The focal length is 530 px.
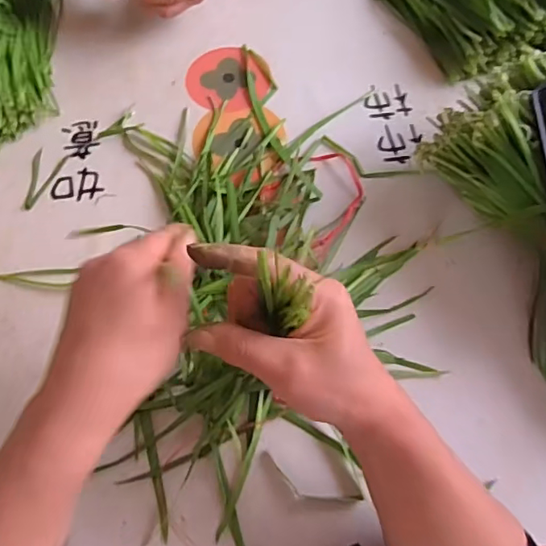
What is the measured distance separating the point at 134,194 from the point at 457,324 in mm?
308

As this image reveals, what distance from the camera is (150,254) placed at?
303 mm

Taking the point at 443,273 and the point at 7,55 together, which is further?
the point at 7,55

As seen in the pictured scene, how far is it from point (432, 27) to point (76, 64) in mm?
408

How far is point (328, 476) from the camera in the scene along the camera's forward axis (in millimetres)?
404

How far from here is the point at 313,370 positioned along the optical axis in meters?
0.29

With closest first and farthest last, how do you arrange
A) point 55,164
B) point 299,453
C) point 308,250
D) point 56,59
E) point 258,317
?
1. point 258,317
2. point 299,453
3. point 308,250
4. point 55,164
5. point 56,59

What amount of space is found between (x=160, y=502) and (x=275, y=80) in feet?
1.35

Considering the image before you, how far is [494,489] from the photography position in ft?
1.33

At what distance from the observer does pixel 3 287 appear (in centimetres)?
45.7

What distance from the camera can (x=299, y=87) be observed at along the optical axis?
55.3 centimetres

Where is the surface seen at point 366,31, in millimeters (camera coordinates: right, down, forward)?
(108, -286, 588)

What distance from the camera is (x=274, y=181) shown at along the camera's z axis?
49.8cm

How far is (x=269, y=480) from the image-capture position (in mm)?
403

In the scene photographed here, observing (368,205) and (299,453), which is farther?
(368,205)

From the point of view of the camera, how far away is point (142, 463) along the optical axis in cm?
40.8

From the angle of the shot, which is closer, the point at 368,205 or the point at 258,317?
the point at 258,317

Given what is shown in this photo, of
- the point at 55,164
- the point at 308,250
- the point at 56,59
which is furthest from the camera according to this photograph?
the point at 56,59

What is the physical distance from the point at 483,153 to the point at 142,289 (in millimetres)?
297

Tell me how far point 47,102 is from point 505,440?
1.706 ft

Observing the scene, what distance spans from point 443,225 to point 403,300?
0.08 meters

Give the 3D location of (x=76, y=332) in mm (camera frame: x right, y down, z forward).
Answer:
(-103, 29, 277)

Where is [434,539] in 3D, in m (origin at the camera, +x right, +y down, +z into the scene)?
(0.084, 0.137, 0.317)
